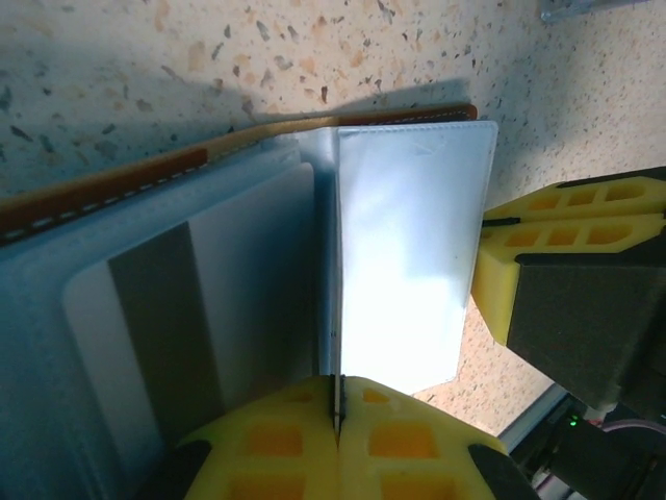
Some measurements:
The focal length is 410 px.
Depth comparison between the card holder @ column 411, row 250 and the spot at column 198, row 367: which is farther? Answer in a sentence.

In this photo, of the card holder @ column 411, row 250 and the spot at column 198, row 367, the more distant one is the card holder @ column 411, row 250.

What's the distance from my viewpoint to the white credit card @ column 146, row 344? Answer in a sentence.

Looking through the camera, the white credit card @ column 146, row 344 is about 7 centimeters away.

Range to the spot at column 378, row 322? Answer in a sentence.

Along the camera's viewing axis, the spot at column 378, row 322 is 13 centimeters out.

